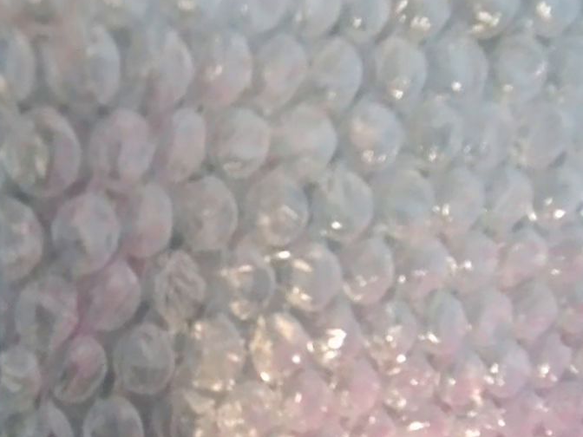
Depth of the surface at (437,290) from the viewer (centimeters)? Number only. 10.5
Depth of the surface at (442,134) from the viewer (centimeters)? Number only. 10.0
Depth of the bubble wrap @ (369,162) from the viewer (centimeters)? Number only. 9.3
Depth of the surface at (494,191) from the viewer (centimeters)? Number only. 10.7
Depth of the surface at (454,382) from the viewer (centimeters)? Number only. 11.1
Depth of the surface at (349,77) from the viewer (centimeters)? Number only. 8.9
